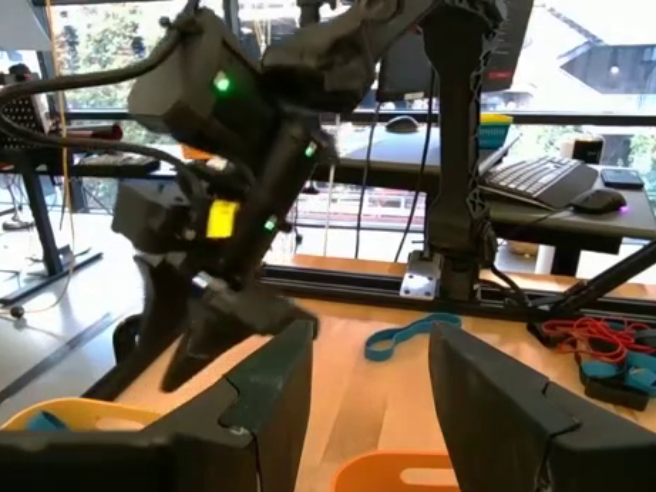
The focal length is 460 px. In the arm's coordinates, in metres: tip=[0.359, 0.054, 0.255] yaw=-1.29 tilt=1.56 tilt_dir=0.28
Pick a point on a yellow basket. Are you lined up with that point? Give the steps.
Yellow basket: at (80, 413)
Where the gripper would land if lowered vertically: below the picture
Offset right in the picture ≈ -0.218 m
Offset up in the picture ≈ 0.205 m
Picture right, in the arm's axes = (cos(yaw), sin(yaw)) = (cos(-1.29), sin(-1.29)) = (0.277, -0.961)
Picture up, in the arm's axes = (-sin(yaw), cos(yaw)) = (0.961, 0.277)
Move = offset right × picture right + offset up × picture up = -0.218 × (0.277, -0.961) + 0.205 × (0.961, 0.277) = (0.137, 0.266) m
Target = tip + move = (0.359, 0.054) + (0.137, 0.266) = (0.496, 0.320) m
Length of the move = √(0.137² + 0.266²) = 0.299 m
Lined up (within 0.02 m)? 0.299 ≥ 0.02, so no
